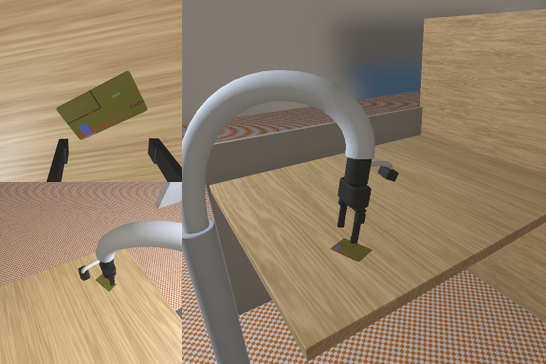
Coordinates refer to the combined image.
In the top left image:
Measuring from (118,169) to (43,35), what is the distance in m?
0.196

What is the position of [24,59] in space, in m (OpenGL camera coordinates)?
(-0.062, 0.029, -0.153)

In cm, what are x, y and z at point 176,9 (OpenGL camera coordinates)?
(7.0, 6.8, -14.3)

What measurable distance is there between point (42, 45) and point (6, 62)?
38 millimetres

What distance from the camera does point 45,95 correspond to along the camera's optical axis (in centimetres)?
17.2

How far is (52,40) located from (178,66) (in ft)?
0.401

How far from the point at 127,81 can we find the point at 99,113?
46 millimetres

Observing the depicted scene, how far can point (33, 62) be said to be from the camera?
0.508ft

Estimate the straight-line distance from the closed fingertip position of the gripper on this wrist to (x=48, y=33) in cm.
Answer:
11.1

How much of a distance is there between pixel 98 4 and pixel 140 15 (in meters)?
0.037

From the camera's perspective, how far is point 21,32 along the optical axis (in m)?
0.142

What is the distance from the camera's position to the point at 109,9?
0.139 metres

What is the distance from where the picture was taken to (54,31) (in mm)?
144

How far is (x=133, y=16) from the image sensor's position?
143mm

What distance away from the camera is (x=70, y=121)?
0.619 ft

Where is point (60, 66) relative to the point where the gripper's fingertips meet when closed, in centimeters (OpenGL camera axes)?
(-4.4, 7.2, -1.0)

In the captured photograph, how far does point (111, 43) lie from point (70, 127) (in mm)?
103

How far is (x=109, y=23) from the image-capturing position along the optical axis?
144 millimetres

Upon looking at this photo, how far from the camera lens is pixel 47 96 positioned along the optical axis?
17.3 cm

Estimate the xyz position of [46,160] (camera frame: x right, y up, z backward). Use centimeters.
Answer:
(-5.9, -9.1, -21.7)
